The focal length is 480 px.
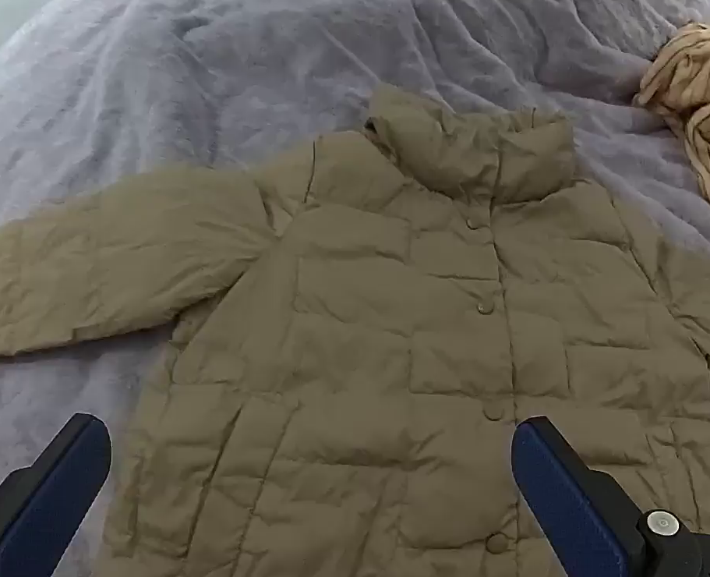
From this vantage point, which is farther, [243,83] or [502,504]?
[243,83]

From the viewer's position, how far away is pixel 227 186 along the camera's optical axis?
41.1 cm

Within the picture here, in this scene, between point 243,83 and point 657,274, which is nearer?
point 657,274

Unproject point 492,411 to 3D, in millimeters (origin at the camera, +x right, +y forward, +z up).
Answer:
(104, 342, -91)

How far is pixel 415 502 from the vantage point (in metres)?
0.297

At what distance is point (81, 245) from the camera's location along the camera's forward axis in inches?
15.30

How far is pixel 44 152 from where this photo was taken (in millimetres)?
463

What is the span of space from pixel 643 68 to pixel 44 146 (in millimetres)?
855

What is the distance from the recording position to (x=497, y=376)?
35.8 cm

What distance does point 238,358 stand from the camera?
0.347 m

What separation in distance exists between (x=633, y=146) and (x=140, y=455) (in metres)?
0.687

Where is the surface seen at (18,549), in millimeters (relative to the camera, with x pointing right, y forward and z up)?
(-59, 61, -48)

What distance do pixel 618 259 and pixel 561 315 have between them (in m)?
0.112

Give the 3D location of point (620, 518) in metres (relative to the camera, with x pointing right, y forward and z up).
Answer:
(0.050, 0.072, -0.042)

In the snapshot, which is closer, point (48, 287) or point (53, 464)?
point (53, 464)

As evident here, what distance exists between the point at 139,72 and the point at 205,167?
0.202 metres

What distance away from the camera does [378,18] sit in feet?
1.828

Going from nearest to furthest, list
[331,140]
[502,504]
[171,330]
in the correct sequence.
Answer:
[502,504] < [171,330] < [331,140]

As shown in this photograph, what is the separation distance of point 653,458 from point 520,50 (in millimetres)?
568

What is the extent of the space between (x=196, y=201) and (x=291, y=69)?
242 mm

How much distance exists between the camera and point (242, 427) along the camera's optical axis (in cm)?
31.8

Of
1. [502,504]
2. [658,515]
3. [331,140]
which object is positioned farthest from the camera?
[331,140]

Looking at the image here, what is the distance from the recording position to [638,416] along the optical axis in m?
0.345
